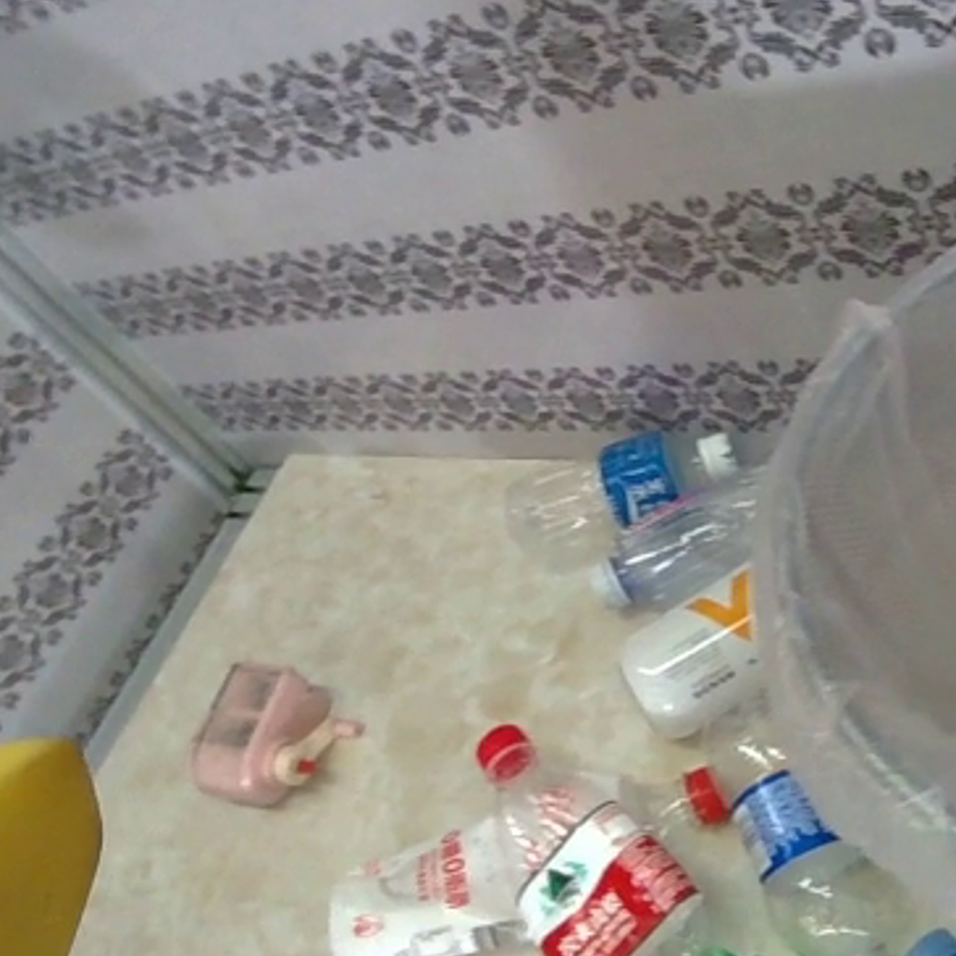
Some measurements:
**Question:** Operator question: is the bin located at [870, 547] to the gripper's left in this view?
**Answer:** Nope

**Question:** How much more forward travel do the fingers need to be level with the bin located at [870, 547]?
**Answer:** 26.1 cm

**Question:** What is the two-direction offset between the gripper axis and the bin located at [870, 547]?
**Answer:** Right by 11.1 cm and down by 15.0 cm

